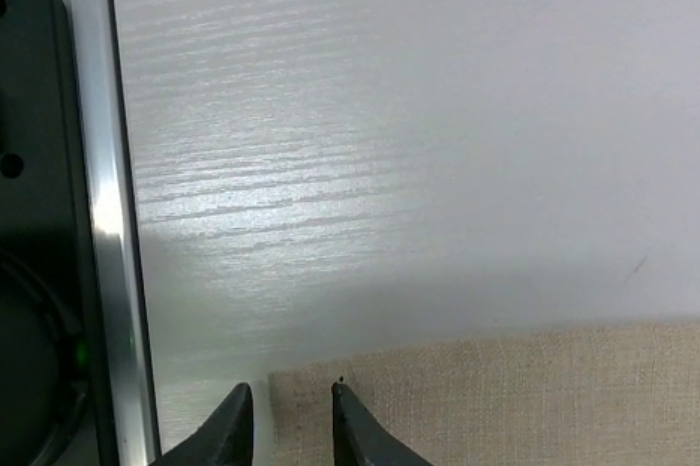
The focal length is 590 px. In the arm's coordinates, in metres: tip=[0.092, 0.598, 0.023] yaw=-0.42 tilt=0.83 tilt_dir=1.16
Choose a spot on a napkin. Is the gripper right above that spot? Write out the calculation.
Napkin: pixel (540, 414)
Spot straight below the gripper: (290, 383)
Offset right in the picture: about 0.069 m
Offset up in the picture: about -0.009 m
Picture right, in the arm's axes = (cos(yaw), sin(yaw)) = (cos(-0.42), sin(-0.42)) = (0.913, -0.408)
Picture up, in the arm's axes = (-sin(yaw), cos(yaw)) = (0.408, 0.913)
Move = offset right * picture right + offset up * picture up = 0.069 * (0.913, -0.408) + (-0.009) * (0.408, 0.913) = (0.059, -0.036) m
Target = tip + move = (0.092, 0.598) + (0.059, -0.036) = (0.151, 0.562) m
Length of the move = sqrt(0.059^2 + (-0.036)^2) = 0.069 m
Lined up (within 0.02 m)? 0.069 >= 0.02, so no
